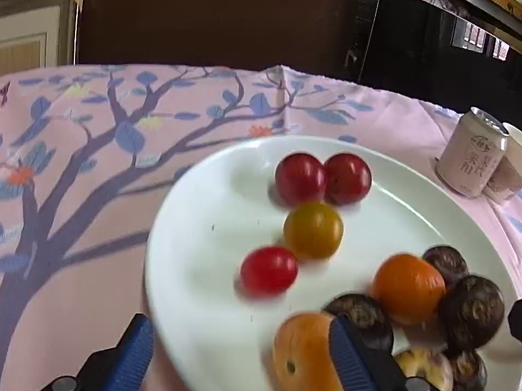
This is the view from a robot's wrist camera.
Q: If the hand sits mid-frame, which side of it, left or right, has more room to spare because of the dark brown fruit located at (x=473, y=307)?
A: left
Q: If this shot were printed on clear film and looked at from the front, would the red tomato located at (x=267, y=272) appear on the right or left of the dark brown fruit located at (x=473, y=307)?
A: left
